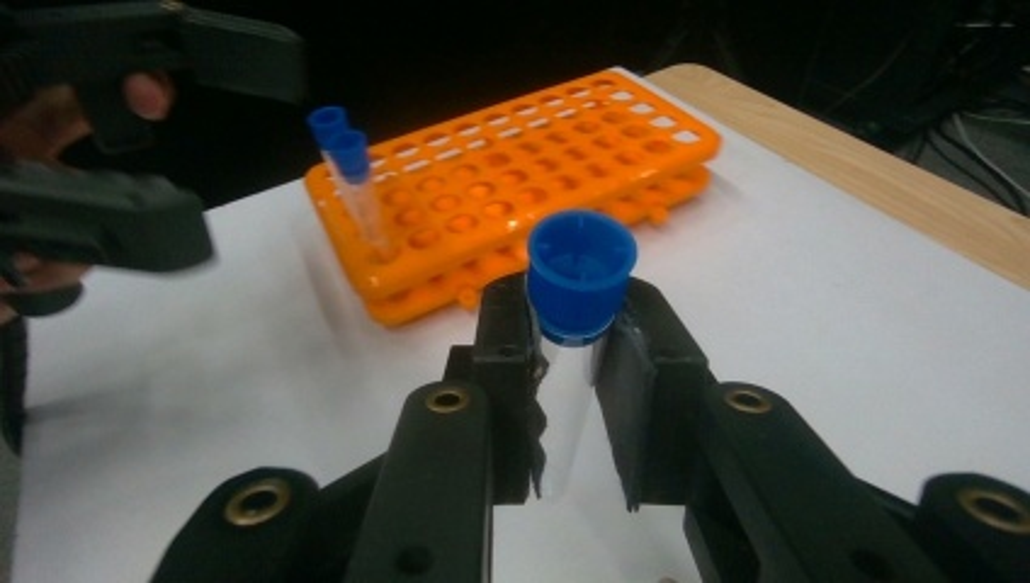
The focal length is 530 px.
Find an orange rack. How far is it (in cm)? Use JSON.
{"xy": [589, 144], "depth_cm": 33.3}
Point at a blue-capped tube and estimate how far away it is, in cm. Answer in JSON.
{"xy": [591, 270], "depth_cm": 7.2}
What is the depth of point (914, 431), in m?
0.240
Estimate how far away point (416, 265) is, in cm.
27.0
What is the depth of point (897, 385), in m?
0.256
